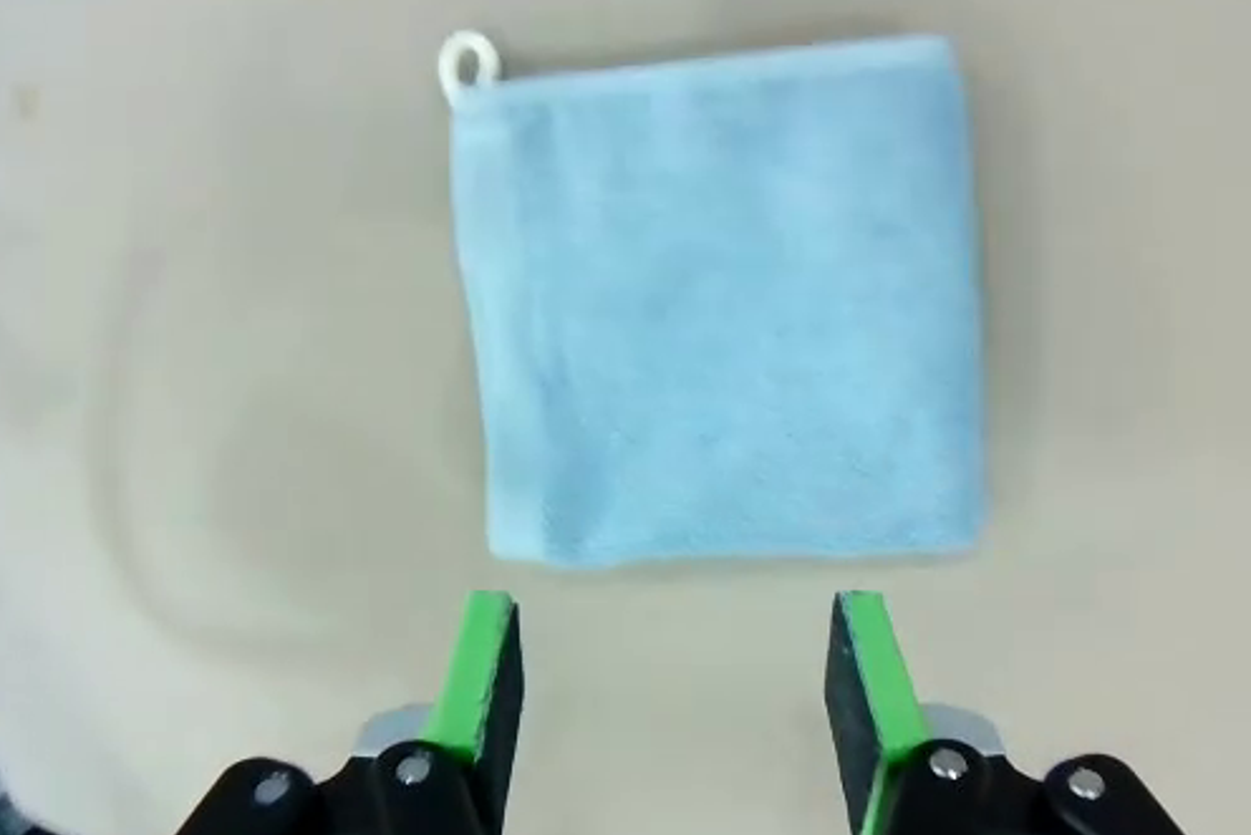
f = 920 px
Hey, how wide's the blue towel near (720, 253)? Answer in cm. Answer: About 18 centimeters.
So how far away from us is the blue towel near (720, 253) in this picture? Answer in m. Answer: About 0.31 meters.
